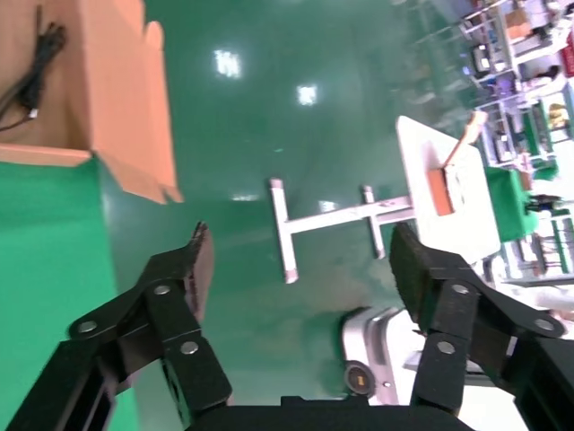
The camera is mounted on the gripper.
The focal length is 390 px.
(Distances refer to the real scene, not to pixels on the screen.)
Quick check: how far is pixel (539, 114) from pixel (549, 83)?
=> 0.46 metres
Along the viewing direction, how far away is pixel (36, 203)?
=> 0.40 metres
Can you tell how far pixel (5, 237) is from the camera?
=> 0.38 metres
Is pixel (521, 101) farther from the camera than pixel (537, 252), or is it the other way around?
=> pixel (521, 101)
Distance of pixel (539, 114) from the lens?
=> 4.77 metres
When you look at this photo, can you tell me which of the two, pixel (20, 356) or pixel (549, 83), is positioned farther away from the camera that took it?
=> pixel (549, 83)
